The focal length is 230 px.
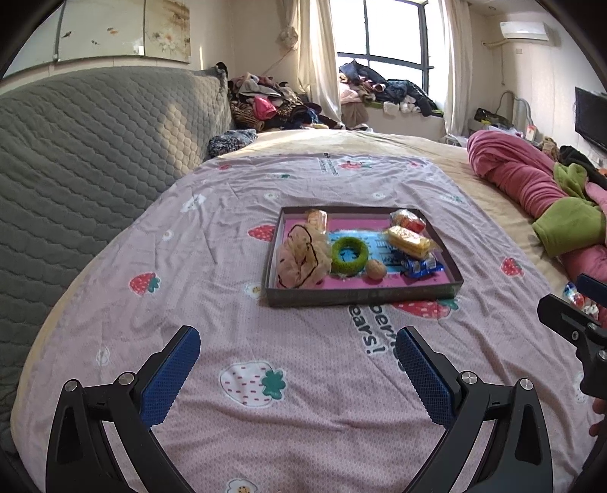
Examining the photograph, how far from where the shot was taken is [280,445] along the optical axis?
0.573 feet

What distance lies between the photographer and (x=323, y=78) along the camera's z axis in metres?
1.905

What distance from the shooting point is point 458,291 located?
0.320m

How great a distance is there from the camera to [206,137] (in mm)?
1074

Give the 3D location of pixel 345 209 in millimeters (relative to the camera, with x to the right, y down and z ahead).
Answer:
(97, -105, 481)

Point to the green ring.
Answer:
(349,256)

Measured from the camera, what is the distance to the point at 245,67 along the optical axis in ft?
6.200

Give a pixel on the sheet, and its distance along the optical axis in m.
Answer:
(227, 235), 0.463 m

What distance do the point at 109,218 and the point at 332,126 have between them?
204.7cm

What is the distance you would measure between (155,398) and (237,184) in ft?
2.172

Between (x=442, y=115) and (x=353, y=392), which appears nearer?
(x=353, y=392)

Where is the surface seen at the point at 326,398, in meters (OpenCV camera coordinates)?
(0.029, 0.146, 0.217)

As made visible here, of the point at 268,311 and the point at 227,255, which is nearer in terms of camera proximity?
the point at 268,311

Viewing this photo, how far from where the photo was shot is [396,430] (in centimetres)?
17.3

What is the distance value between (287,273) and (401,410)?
236 millimetres

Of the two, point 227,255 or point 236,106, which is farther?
point 236,106

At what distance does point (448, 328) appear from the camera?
0.264 m

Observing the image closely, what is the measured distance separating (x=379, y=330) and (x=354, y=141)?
1178 millimetres

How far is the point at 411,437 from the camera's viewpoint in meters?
0.163
